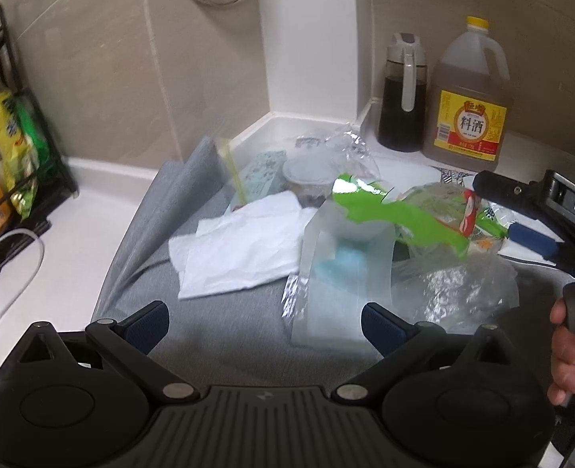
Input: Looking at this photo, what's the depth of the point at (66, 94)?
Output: Approx. 320 millimetres.
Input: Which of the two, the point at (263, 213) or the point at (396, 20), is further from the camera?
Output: The point at (396, 20).
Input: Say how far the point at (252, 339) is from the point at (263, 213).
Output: Approx. 123 millimetres.
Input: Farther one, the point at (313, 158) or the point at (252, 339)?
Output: The point at (313, 158).
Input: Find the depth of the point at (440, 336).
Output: Approx. 87 millimetres.
